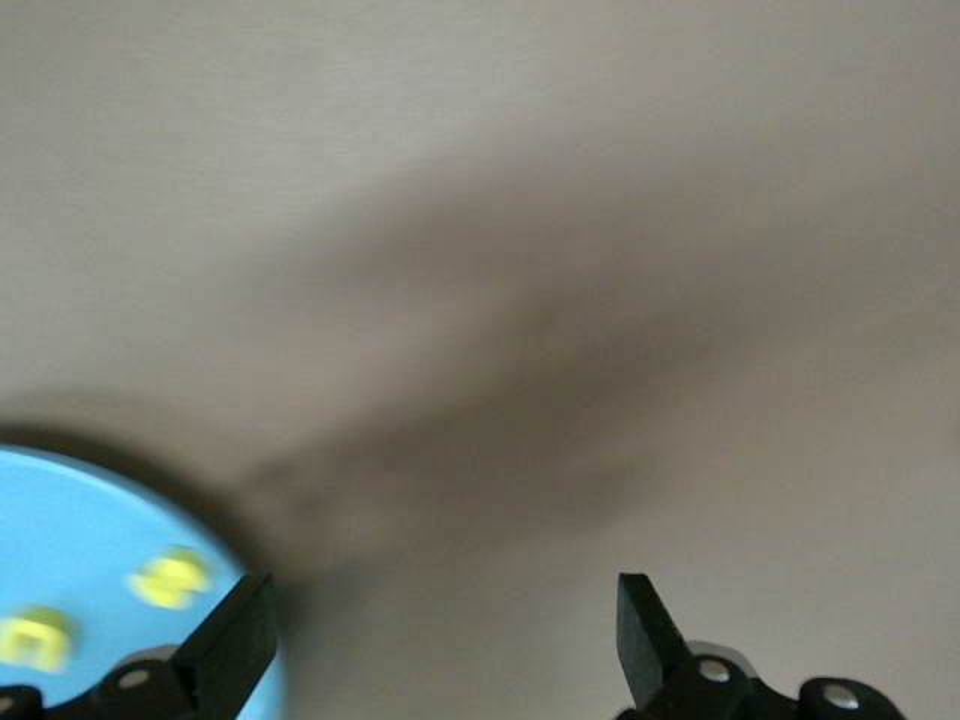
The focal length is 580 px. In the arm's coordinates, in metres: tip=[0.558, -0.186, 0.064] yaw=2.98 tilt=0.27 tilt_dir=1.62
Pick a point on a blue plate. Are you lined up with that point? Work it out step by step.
Blue plate: pixel (75, 540)
Spot straight below the gripper: (447, 461)
Gap right in the picture ≈ -0.144 m
Gap up in the picture ≈ -0.022 m
Picture right, in the arm's axes = (cos(yaw), sin(yaw)) = (cos(2.98), sin(2.98)) = (-0.987, 0.161)
Picture up, in the arm's axes = (-sin(yaw), cos(yaw)) = (-0.161, -0.987)
Move = gap right * picture right + gap up * picture up = -0.144 * (-0.987, 0.161) + (-0.022) * (-0.161, -0.987) = (0.146, -0.001) m
Goal = tip + move = (0.558, -0.186) + (0.146, -0.001) = (0.704, -0.187) m
Distance to move = sqrt(0.146^2 + (-0.001)^2) = 0.146 m
Lined up (within 0.02 m)? 0.146 >= 0.02, so no
